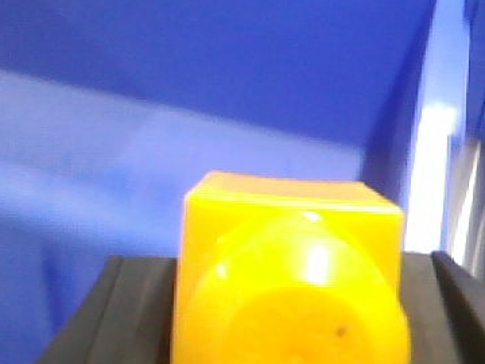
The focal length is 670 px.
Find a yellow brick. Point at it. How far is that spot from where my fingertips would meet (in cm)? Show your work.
Where the fingertips would meet: pixel (274, 292), depth ~ 12.0 cm
Yellow brick: pixel (290, 329), depth ~ 7.7 cm
Ahead = object depth - fingertip depth = 7.7 - 12.0 = -4.3 cm
Right of the fingertips ~ 0.2 cm
Down from the fingertips ~ -0.7 cm
Total distance = sqrt(ahead**2 + right**2 + down**2) = sqrt((-4.3)**2 + 0.2**2 + (-0.7)**2) = 4.4 cm
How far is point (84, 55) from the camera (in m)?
0.603
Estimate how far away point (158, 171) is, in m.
0.523
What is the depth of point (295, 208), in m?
0.093
